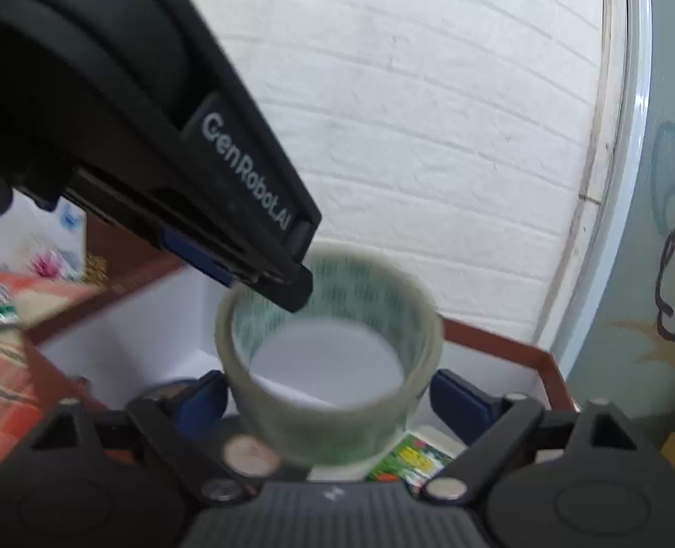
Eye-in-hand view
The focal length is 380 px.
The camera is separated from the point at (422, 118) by 0.433 m.
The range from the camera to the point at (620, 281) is 0.527 m.
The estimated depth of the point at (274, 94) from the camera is 0.403 m.
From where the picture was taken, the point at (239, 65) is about 0.385 m away.
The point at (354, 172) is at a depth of 0.444 m.
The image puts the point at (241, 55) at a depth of 0.382 m.
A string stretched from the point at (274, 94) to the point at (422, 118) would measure 0.181 m.
